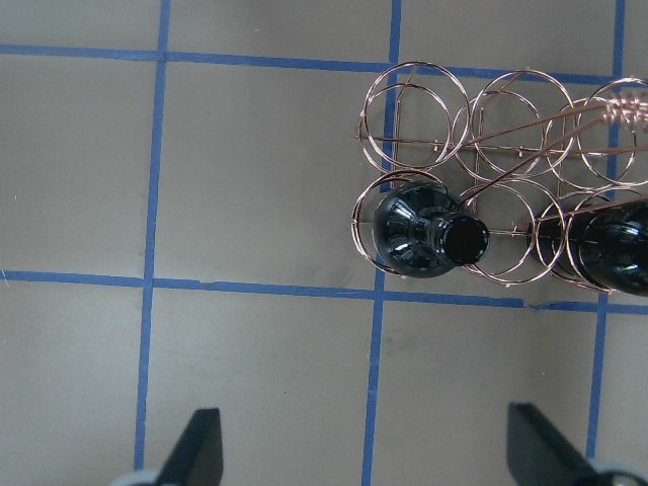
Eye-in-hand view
I'm teleoperating. How do I nudge the gripper in its own frame to get to the bottle located at (x=410, y=213) (millimeters)? A rough figure will do. Answer in JSON. Count right and up and forward as positive.
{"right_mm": 45, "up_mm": 64, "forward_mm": 167}
